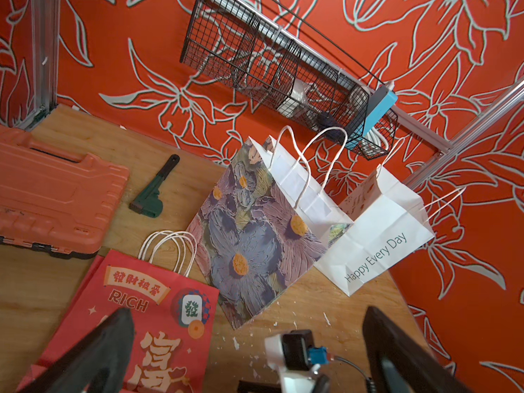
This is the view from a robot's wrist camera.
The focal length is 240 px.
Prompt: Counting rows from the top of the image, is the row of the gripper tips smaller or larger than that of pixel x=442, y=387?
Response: smaller

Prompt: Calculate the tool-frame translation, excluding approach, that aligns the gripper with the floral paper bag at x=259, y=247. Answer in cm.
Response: right 2.2 centimetres and down 16.6 centimetres

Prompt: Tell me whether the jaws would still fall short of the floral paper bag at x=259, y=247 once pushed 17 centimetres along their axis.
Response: yes

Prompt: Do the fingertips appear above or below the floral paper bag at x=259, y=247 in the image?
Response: below

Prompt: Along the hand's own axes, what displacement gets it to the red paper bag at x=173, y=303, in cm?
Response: left 12.6 centimetres, down 26.6 centimetres and forward 21.4 centimetres

